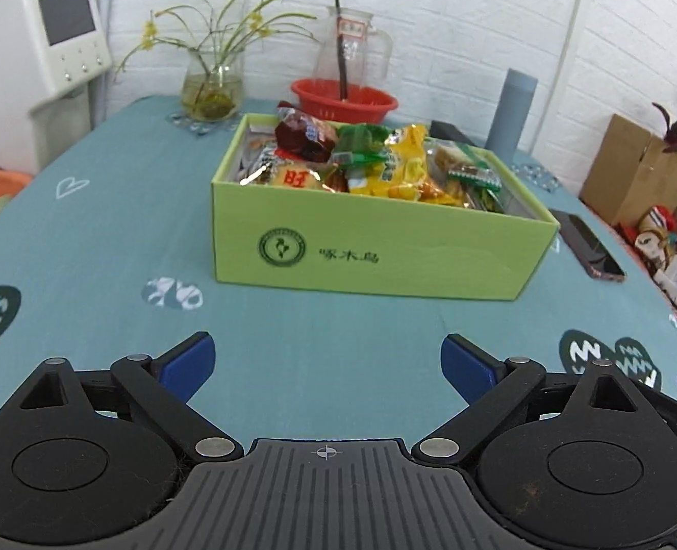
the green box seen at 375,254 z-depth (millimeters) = 292
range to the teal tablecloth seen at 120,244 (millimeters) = 309
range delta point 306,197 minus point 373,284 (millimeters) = -57
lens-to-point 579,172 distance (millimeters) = 832
